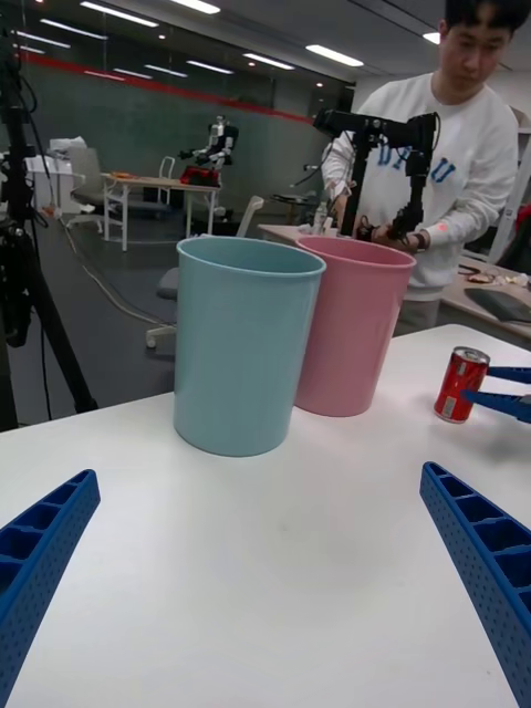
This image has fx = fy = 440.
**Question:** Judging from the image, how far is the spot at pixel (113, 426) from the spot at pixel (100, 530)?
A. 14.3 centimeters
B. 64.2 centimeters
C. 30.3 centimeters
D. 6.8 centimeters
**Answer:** A.

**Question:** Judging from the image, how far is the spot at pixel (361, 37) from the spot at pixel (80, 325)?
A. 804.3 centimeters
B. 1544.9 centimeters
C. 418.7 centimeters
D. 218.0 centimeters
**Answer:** C.

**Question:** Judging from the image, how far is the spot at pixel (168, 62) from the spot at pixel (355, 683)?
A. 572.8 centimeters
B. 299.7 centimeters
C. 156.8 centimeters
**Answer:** A.

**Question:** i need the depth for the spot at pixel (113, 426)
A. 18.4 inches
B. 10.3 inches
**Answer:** A.

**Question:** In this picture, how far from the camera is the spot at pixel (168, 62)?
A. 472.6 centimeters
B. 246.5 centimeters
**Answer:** A.

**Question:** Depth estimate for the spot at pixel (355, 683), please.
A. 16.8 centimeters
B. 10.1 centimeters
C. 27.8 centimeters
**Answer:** C.

